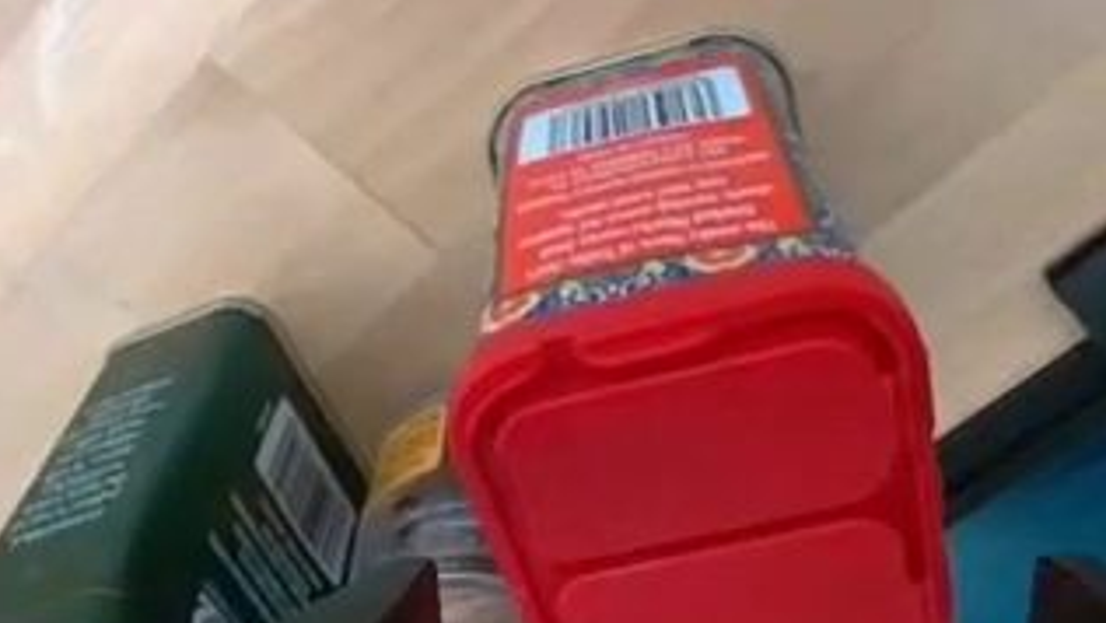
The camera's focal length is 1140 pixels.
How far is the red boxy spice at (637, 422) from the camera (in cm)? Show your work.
Real size ≈ 4.8 cm
Edge pixels: (453, 469), (925, 351)
Apparent size = √((925 − 453)² + (469 − 351)²) = 487 px
Distance from the camera = focal length × real size ÷ apparent size = 1140 × 4.8 ÷ 487 = 11.2 cm
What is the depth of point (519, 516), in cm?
11.8
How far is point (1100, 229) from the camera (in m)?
0.190
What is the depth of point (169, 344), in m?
0.187
